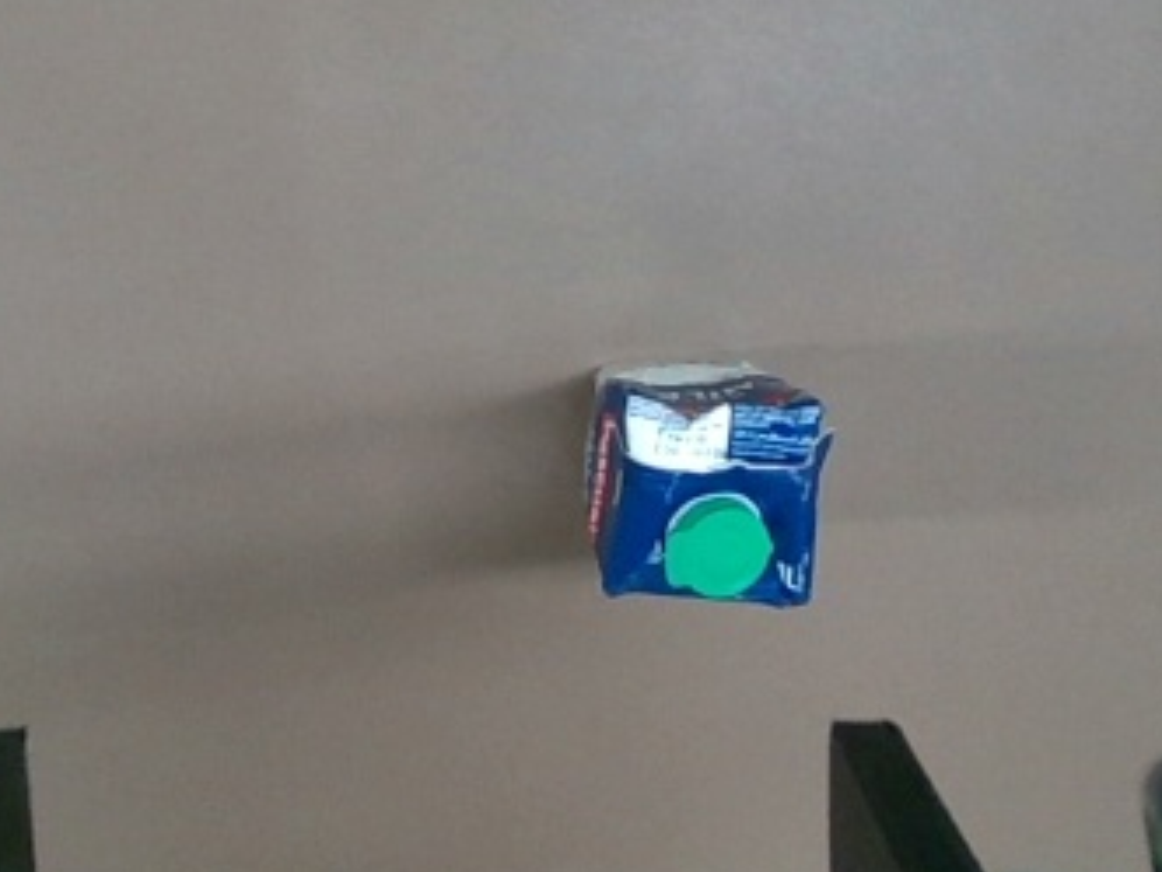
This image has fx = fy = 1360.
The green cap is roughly 33mm across.
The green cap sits 429mm from the camera.
